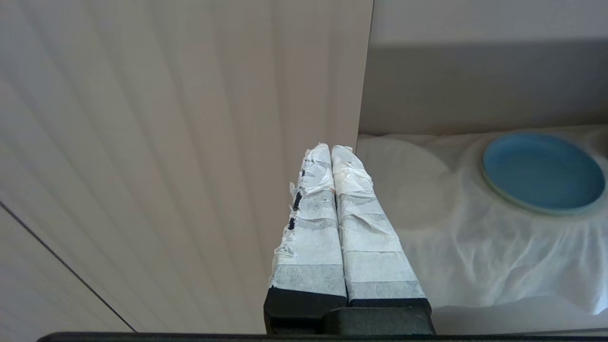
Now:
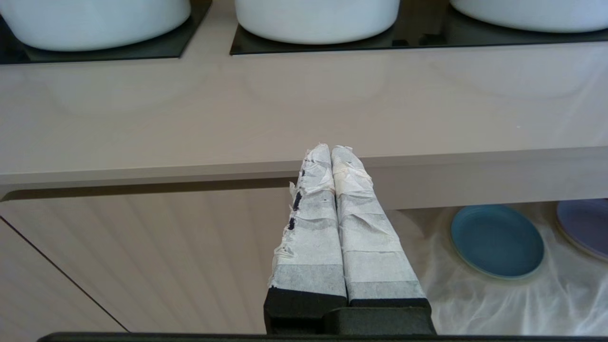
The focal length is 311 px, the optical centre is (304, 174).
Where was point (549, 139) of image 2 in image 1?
out of view
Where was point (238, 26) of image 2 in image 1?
out of view
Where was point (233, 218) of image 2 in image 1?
[192, 30]
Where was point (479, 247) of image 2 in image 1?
[520, 181]
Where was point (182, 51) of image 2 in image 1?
out of view
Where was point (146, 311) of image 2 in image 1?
[89, 233]
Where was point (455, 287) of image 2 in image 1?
[493, 225]
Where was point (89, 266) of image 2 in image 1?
out of view
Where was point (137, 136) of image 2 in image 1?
out of view
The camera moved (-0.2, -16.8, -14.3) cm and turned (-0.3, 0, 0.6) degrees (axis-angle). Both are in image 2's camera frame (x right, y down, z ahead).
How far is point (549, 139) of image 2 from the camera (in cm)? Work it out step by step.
Match in image 1: out of view, so can't triangulate
Depth ≈ 35.1 cm
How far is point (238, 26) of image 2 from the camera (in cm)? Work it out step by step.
Match in image 1: out of view, so can't triangulate
Depth ≈ 62.9 cm
